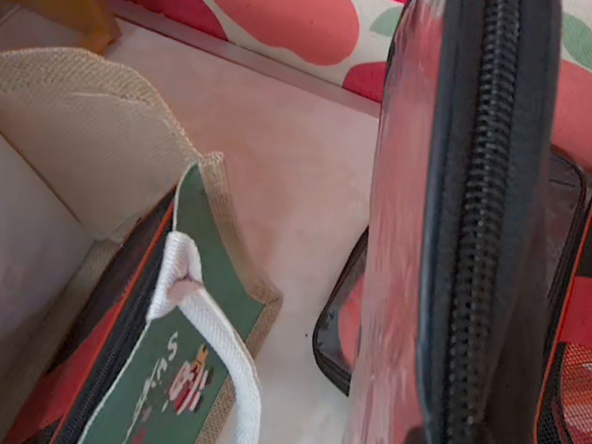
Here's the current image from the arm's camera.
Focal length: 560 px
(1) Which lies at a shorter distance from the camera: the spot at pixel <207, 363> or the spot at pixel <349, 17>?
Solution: spot at pixel <207, 363>
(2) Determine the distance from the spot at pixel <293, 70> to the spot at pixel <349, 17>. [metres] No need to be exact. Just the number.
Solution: 0.12
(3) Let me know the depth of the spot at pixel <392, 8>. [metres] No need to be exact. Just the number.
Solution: 0.51
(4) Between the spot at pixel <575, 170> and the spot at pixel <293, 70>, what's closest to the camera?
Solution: spot at pixel <575, 170>
